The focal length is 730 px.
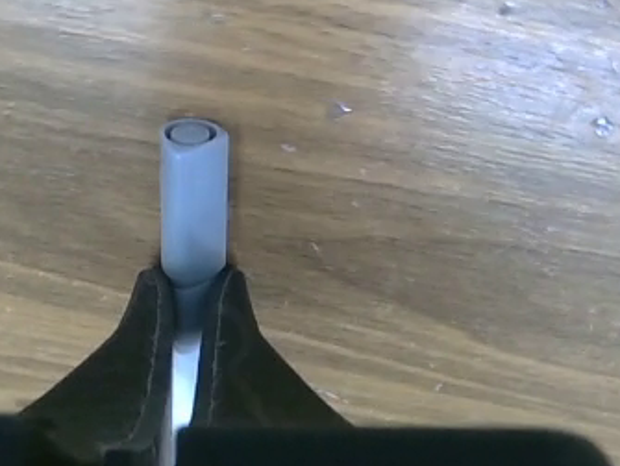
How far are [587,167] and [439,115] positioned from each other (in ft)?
0.095

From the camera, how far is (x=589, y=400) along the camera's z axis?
17.1cm

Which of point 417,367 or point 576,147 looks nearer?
point 576,147

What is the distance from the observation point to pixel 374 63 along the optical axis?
0.404 ft

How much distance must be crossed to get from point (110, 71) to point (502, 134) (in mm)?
70

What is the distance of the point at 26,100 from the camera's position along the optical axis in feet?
0.415

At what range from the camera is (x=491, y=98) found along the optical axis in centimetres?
12.7

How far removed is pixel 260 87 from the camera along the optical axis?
12.5 cm

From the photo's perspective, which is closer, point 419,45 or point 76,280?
point 419,45

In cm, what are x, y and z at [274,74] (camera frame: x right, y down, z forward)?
(-0.6, -2.7, 12.4)

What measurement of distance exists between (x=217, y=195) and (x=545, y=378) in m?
0.085

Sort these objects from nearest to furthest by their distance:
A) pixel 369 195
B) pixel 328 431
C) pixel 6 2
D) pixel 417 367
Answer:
1. pixel 328 431
2. pixel 6 2
3. pixel 369 195
4. pixel 417 367

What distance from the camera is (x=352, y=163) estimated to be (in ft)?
0.441

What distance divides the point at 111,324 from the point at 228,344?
0.211 feet

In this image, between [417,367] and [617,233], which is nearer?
[617,233]

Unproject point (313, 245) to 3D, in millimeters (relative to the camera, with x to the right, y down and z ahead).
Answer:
(0, 2, 146)

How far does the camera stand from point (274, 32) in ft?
0.392

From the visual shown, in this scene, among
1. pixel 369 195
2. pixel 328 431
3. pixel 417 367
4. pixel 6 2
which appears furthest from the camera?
pixel 417 367

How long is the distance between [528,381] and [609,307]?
25mm

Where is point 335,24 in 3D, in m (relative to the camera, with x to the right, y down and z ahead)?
(0.004, -0.034, 0.119)

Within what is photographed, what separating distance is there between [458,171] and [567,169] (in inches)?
0.75

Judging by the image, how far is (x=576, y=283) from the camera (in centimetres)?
15.1

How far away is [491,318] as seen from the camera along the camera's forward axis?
157mm
